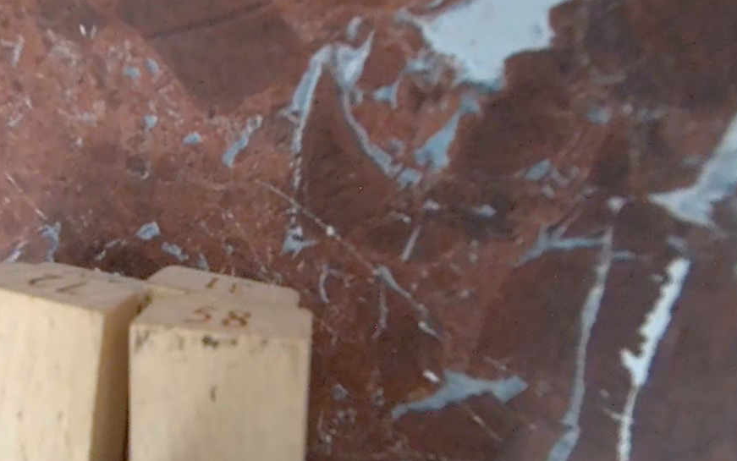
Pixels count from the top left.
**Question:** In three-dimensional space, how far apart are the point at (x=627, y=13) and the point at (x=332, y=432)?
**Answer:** 0.079 m

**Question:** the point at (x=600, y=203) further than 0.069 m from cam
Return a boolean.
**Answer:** True

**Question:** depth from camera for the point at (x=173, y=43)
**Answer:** 0.096 m

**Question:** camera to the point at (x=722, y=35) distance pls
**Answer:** 0.100 m

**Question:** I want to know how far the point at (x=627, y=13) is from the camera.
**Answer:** 0.099 m

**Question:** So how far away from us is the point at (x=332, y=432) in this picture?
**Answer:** 0.107 m

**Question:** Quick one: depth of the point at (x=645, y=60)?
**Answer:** 0.100 m

